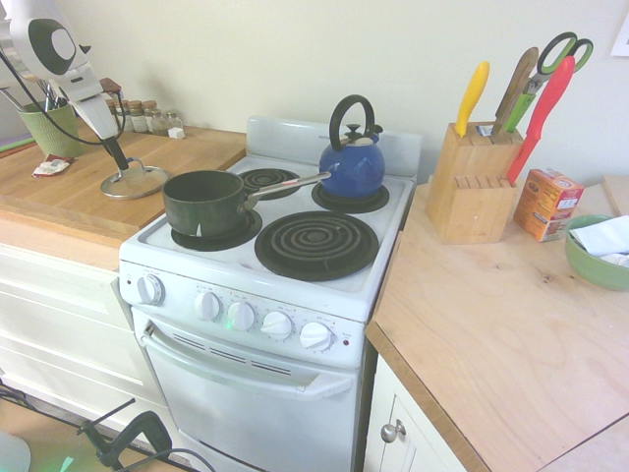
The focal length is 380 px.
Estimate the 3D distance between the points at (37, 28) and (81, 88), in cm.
11.7
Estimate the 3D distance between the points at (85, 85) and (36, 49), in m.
0.11
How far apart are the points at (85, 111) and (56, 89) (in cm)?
7.6
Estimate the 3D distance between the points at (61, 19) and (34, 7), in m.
0.05
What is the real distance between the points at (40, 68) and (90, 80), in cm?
10.4
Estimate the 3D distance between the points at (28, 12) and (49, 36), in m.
0.06
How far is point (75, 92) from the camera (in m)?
0.71
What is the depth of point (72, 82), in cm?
72.6
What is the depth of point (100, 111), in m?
0.74
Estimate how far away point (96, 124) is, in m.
0.75
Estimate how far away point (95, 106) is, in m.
0.74
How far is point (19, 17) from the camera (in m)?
0.62
